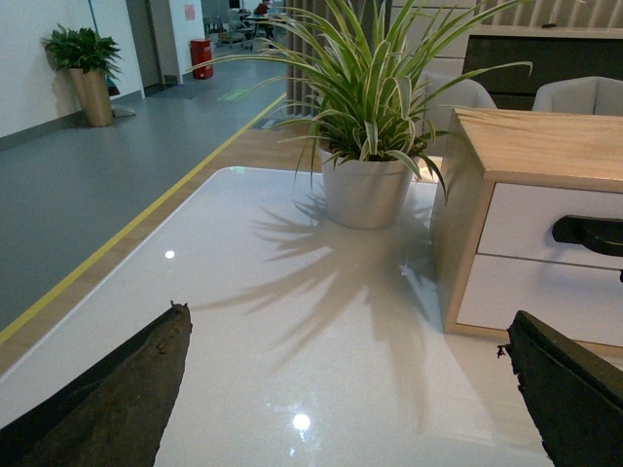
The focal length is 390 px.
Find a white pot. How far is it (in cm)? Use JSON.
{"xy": [365, 190], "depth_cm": 61.7}
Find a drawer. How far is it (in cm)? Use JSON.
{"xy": [526, 219], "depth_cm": 36.5}
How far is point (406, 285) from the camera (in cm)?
54.9
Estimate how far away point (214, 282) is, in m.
0.55
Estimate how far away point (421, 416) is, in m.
0.37
